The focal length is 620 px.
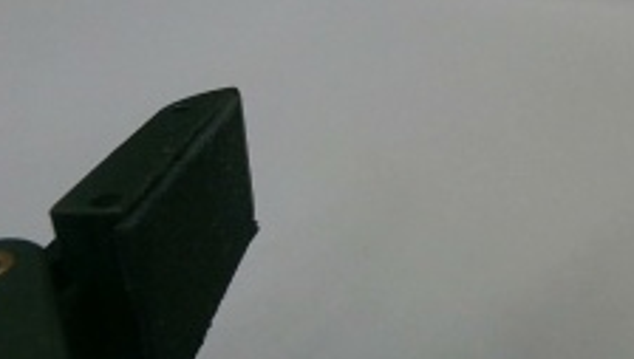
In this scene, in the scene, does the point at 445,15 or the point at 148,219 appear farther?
the point at 445,15

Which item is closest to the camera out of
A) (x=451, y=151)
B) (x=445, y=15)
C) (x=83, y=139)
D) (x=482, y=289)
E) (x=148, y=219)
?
(x=148, y=219)

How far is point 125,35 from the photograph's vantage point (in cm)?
30.4

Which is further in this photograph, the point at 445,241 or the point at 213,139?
the point at 445,241

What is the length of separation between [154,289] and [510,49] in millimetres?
222

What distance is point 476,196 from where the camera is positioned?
7.97 inches

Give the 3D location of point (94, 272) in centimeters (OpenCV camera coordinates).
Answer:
(-2.5, 1.1, 7.8)

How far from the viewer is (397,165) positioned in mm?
218

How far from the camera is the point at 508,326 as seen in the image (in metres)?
0.166

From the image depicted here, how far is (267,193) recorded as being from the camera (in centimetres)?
21.7

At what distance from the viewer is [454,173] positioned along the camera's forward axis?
0.693 feet

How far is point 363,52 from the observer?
272 millimetres

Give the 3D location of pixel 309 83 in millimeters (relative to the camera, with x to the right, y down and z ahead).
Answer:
(-2, -40, 259)

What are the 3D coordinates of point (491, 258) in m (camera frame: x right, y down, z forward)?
(0.053, 0.024, 0.184)

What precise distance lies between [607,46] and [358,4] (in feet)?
0.398

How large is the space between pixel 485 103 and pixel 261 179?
0.300 ft

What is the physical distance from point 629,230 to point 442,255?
0.200 ft

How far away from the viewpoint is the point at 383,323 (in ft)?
0.571

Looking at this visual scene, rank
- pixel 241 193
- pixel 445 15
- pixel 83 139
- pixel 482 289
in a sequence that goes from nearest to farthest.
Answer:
pixel 241 193 < pixel 482 289 < pixel 83 139 < pixel 445 15

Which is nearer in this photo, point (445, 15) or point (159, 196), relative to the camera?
point (159, 196)

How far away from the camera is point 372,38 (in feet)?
0.915

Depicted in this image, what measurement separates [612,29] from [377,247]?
16.3cm

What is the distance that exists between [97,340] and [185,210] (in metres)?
0.019
